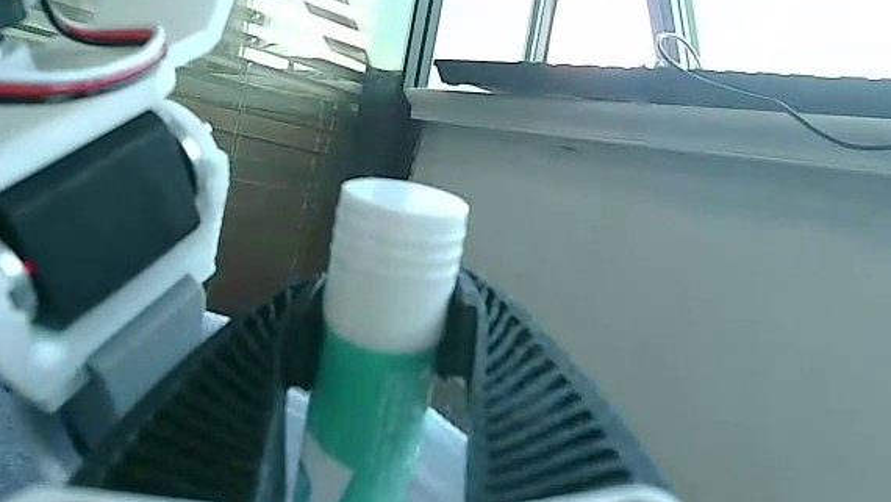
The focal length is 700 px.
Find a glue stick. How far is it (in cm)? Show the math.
Position in the image: (397, 229)
Edges: (320, 350), (433, 370)
Size in pixels = √((433 − 320)² + (370 − 350)²) = 115 px
Physical size ≈ 1.9 cm
Depth = focal length × physical size / size in pixels = 700 × 1.9 / 115 = 11.6 cm
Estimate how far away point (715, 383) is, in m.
0.473
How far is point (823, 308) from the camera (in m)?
0.424
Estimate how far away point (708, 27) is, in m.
0.972
